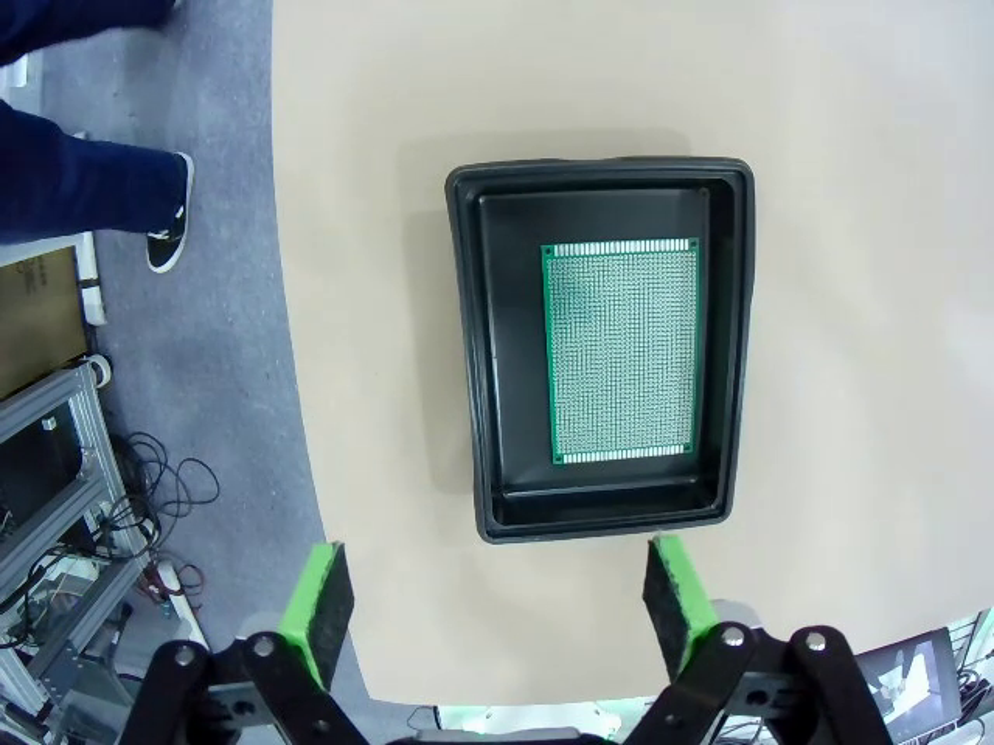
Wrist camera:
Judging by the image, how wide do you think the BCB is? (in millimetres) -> 81
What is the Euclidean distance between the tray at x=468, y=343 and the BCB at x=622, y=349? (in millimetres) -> 84
